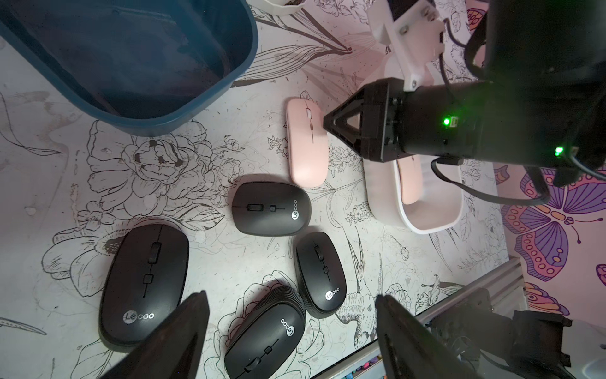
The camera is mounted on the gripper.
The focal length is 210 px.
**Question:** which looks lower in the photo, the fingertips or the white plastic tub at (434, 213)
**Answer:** In the photo, the fingertips appear lower than the white plastic tub at (434, 213).

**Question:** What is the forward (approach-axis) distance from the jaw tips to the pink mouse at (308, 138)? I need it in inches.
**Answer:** That'd be 8.3in.

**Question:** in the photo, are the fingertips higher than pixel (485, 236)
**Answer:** No.

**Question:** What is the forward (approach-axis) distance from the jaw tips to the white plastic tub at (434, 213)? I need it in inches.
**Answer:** That'd be 9.0in.

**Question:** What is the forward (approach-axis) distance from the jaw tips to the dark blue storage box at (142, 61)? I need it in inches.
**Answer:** That'd be 7.2in.

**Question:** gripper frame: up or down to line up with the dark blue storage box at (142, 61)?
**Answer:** Go up.

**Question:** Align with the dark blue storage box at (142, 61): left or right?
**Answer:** Left, that's it.

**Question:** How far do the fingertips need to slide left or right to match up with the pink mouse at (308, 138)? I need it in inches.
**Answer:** I'd say 0.8in to the right.

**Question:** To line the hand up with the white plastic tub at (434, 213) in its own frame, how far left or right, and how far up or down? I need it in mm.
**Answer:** Move the gripper 233mm to the right and 108mm down.

